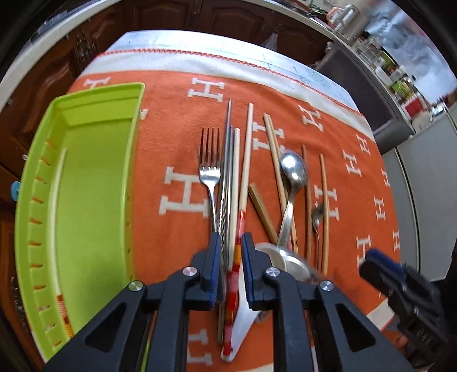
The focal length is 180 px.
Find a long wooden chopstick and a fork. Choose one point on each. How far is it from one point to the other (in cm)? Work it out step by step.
Long wooden chopstick: at (321, 156), depth ≈ 22.5 cm
Fork: at (208, 166), depth ≈ 17.2 cm
Gap across the image ≈ 15.7 cm
Depth gap = 22.5 - 17.2 = 5.3 cm
Distance = sqrt(gap across the image^2 + depth gap^2) = sqrt(15.7^2 + 5.3^2) = 16.6 cm
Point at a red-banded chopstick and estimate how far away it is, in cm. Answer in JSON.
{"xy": [234, 274], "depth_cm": 14.0}
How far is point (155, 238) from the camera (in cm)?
13.9
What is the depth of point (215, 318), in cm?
13.0
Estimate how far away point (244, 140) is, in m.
0.196
